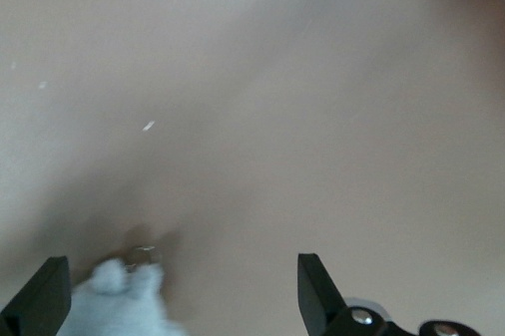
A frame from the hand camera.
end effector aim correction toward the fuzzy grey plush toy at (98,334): Left 7.0 centimetres, then down 11.0 centimetres
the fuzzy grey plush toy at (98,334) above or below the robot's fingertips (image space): Below
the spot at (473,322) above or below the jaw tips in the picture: Below
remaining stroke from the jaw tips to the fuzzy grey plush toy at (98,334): 10.6 centimetres
